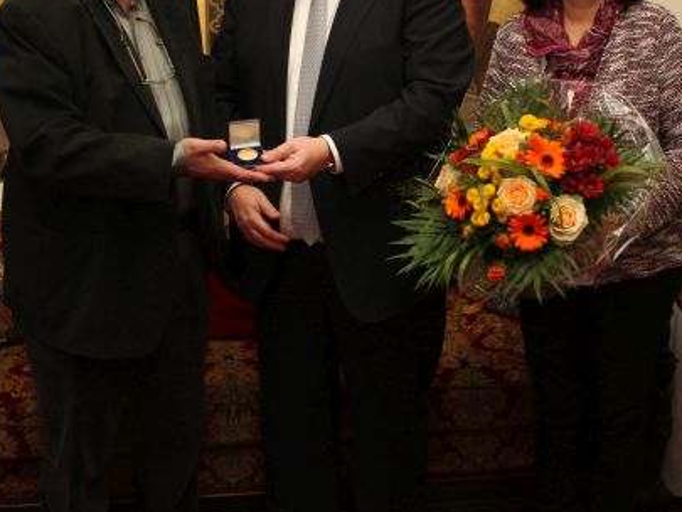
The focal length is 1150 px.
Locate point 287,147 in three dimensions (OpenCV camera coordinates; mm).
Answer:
(-126, -254, 2664)

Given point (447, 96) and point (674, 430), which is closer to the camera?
point (447, 96)

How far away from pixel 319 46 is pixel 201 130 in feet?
1.19

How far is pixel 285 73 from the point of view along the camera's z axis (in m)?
2.85

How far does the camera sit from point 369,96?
2.80m

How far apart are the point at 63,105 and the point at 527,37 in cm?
116

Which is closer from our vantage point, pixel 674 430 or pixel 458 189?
pixel 458 189

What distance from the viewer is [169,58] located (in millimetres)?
2845

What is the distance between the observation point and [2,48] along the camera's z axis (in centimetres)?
266

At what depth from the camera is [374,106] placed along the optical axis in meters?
2.81

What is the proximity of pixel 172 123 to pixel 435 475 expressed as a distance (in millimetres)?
1472

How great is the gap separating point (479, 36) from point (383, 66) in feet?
5.86

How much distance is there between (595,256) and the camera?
2.64 m

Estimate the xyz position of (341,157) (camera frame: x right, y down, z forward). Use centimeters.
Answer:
(0, -23, 269)

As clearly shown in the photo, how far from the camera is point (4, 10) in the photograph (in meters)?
2.62

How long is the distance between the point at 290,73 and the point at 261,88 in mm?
84

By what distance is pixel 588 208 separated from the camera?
256cm

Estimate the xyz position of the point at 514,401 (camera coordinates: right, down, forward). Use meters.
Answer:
(0.54, 0.45, 3.62)

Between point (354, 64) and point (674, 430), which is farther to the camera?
point (674, 430)

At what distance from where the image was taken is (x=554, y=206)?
2458 mm

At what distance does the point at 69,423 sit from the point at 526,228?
123 cm
